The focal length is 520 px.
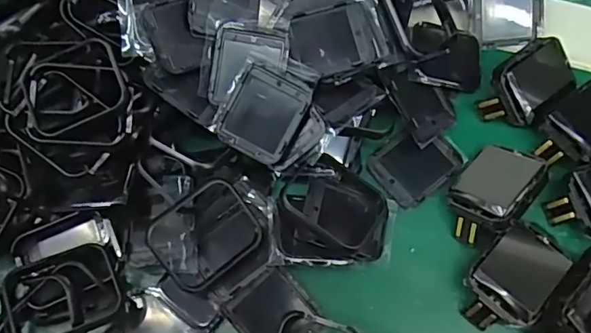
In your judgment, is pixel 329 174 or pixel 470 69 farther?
pixel 470 69

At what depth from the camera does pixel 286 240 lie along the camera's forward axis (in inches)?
8.97

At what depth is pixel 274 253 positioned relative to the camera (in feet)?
0.740

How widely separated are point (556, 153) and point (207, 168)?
164 millimetres

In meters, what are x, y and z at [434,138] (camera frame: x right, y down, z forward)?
(0.068, -0.014, 0.255)

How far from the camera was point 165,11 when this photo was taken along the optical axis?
0.227 m

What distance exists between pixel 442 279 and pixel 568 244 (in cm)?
6.1

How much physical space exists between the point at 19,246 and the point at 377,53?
184 millimetres

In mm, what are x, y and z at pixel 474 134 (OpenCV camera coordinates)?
(89, -16, 259)

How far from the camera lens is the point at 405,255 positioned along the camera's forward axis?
240 mm

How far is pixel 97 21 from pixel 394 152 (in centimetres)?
15.9

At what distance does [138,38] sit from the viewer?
228mm

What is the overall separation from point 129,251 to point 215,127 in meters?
0.068

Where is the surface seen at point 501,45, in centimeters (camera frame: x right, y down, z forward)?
(10.9, -6.4, 27.7)

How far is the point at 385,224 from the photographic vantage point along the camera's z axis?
0.795ft

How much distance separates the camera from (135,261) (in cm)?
22.5

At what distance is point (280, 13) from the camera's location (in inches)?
9.62

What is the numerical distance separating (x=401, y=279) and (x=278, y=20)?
134mm

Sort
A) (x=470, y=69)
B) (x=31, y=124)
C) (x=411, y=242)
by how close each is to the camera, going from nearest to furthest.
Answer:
(x=31, y=124) < (x=411, y=242) < (x=470, y=69)

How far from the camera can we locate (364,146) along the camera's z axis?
0.841 ft

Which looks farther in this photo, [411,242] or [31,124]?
[411,242]

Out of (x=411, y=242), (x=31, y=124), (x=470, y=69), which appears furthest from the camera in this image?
(x=470, y=69)
